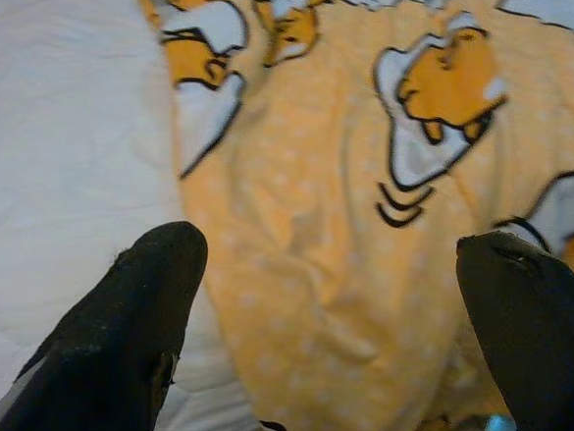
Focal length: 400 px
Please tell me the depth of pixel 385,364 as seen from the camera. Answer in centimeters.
29.9 centimeters
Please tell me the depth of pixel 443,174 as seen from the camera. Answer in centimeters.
31.4 centimeters
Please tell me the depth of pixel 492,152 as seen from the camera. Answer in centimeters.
32.1 centimeters
